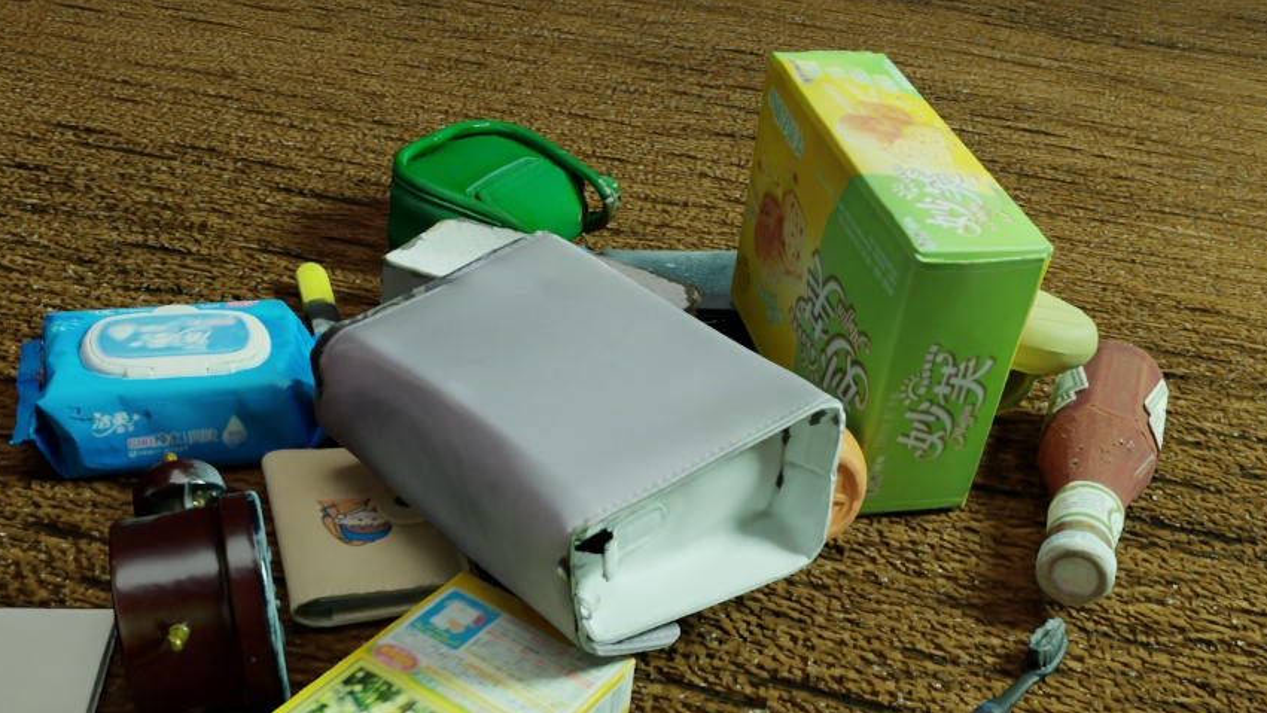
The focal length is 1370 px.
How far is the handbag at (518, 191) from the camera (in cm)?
86.5
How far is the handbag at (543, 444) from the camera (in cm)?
58.4
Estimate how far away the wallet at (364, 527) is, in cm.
60.9
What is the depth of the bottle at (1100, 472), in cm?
68.9
